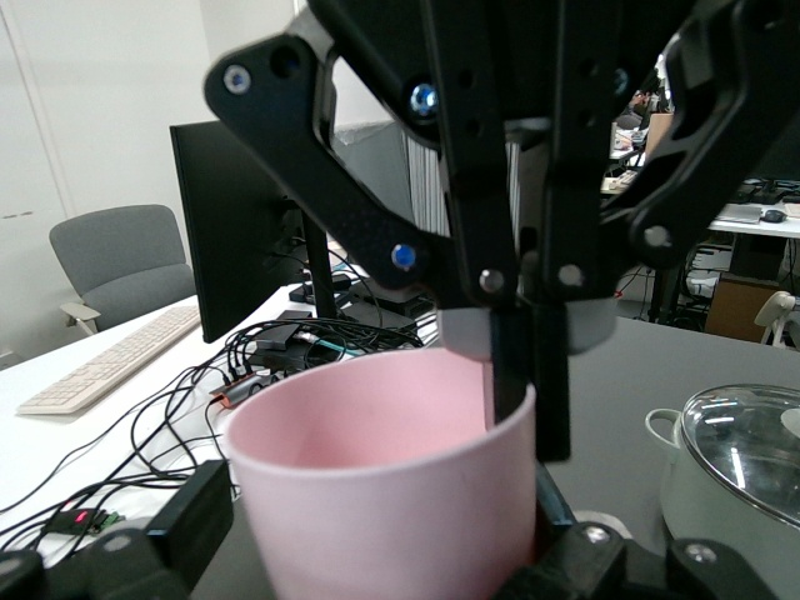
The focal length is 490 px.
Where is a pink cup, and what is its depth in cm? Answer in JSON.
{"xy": [381, 493], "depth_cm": 9.0}
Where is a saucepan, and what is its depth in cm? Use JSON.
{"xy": [731, 444], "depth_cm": 49.4}
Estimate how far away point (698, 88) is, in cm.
11.1
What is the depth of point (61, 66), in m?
1.888
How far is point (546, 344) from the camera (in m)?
0.112
